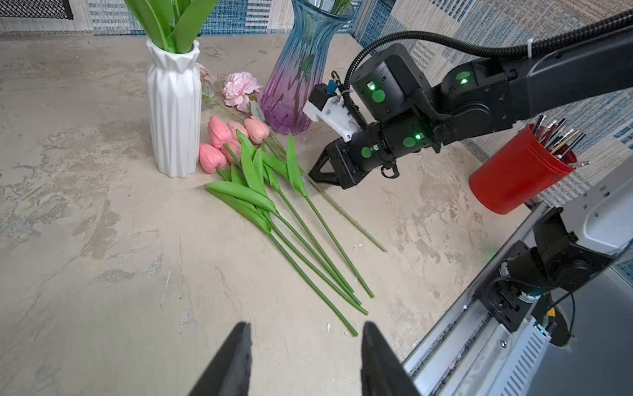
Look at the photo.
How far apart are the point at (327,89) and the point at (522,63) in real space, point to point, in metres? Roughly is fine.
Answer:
It comes to 0.22 m.
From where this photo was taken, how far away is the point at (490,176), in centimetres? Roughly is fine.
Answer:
It's roughly 60 cm from the lens.
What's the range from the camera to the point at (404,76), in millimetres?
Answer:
The camera is 306 mm from the point at (404,76).
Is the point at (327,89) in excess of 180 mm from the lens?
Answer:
Yes
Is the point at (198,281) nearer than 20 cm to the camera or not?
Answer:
No
